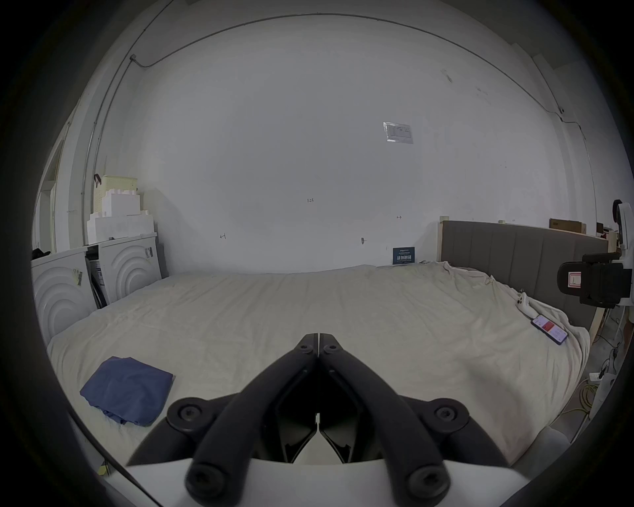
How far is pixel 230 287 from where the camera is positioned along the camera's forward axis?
0.91 meters

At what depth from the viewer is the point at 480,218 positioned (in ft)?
3.94

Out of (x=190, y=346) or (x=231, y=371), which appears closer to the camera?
(x=231, y=371)

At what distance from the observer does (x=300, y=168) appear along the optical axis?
1.15 m

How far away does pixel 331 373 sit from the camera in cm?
7.2

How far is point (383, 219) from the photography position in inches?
47.78

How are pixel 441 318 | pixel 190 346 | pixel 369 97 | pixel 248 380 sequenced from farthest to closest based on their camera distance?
pixel 369 97, pixel 441 318, pixel 190 346, pixel 248 380

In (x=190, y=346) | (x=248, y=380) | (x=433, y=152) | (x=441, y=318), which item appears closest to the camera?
(x=248, y=380)

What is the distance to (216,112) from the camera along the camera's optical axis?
1046 mm

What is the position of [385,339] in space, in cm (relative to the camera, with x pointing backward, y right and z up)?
(-45.6, 18.6, -23.2)

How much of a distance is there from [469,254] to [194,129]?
211.3 centimetres

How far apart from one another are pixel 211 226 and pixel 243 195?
13.28 inches

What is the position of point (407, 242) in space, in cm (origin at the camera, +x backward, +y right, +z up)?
(-123.9, 63.9, 8.0)

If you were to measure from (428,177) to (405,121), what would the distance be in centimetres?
46.4

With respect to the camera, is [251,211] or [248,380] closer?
[248,380]

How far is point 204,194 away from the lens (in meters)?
1.17

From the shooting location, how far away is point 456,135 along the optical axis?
3.543ft

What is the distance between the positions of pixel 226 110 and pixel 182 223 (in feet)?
3.13

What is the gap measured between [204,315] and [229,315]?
10.9 cm

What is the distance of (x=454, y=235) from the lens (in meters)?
0.98

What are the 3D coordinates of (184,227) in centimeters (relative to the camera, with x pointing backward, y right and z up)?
(-121.4, -104.1, 20.6)

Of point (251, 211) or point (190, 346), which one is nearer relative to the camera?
point (190, 346)

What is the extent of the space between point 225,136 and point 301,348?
151.4 centimetres
